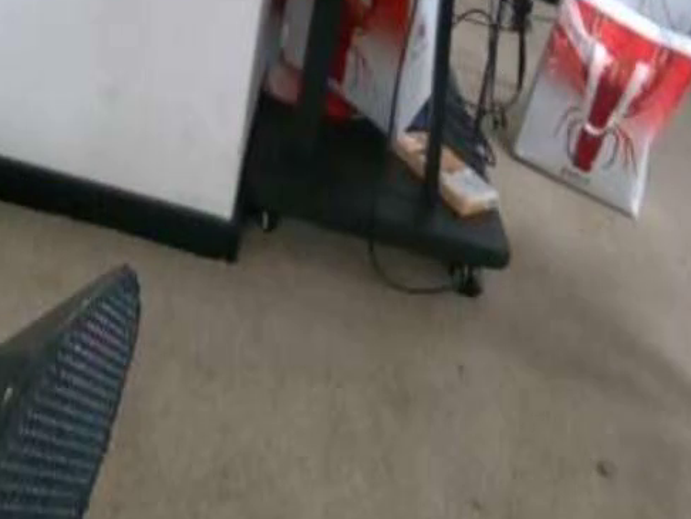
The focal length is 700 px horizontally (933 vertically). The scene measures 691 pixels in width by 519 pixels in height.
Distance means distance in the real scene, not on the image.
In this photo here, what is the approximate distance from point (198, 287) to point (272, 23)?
352mm

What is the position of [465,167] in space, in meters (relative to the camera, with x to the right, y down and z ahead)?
(0.206, -0.118, 1.172)

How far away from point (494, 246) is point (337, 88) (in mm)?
336

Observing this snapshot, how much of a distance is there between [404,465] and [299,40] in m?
0.604

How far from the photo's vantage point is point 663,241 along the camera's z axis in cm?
144.8

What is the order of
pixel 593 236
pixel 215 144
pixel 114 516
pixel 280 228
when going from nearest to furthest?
pixel 114 516 → pixel 215 144 → pixel 280 228 → pixel 593 236

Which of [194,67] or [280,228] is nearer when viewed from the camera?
[194,67]

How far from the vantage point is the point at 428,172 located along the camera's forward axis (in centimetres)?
106.1

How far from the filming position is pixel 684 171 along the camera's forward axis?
183.1 centimetres

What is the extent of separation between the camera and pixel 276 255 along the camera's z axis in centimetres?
101.7

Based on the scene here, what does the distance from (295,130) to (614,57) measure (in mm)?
744

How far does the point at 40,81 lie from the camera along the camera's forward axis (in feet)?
2.855

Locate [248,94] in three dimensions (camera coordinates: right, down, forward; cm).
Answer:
(-12.3, -15.8, 88.5)

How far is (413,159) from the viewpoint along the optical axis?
1164 millimetres

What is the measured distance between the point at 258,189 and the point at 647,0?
250.3cm

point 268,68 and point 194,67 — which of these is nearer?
point 194,67

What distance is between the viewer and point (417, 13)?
0.989 m

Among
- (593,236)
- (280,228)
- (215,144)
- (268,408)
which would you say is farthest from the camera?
(593,236)

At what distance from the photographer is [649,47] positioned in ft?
4.512

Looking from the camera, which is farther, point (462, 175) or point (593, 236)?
point (593, 236)

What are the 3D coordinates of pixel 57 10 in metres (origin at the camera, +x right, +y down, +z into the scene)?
(-0.348, -0.227, 0.835)

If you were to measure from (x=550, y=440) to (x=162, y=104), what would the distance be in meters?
0.595

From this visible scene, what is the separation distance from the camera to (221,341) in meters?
0.859
